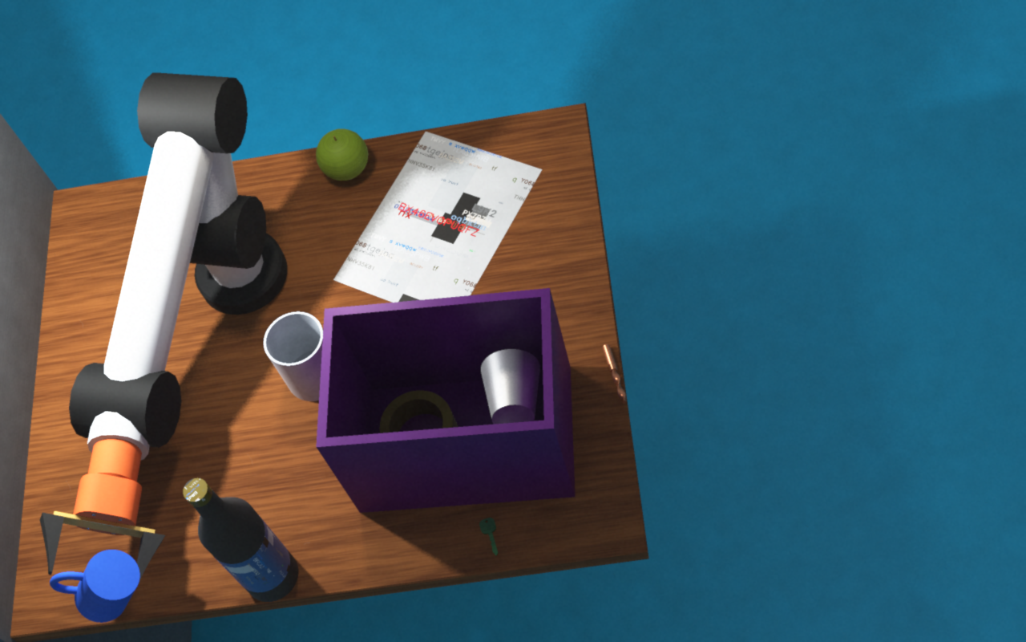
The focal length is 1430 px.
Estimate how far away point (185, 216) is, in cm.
195.3
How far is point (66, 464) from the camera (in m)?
2.085
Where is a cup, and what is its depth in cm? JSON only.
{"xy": [510, 385], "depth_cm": 187.6}
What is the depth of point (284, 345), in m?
2.063
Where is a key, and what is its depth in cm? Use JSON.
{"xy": [489, 530], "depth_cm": 192.8}
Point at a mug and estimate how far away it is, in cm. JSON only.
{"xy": [102, 585], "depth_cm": 179.8}
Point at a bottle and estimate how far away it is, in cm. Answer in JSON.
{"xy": [242, 542], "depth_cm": 176.8}
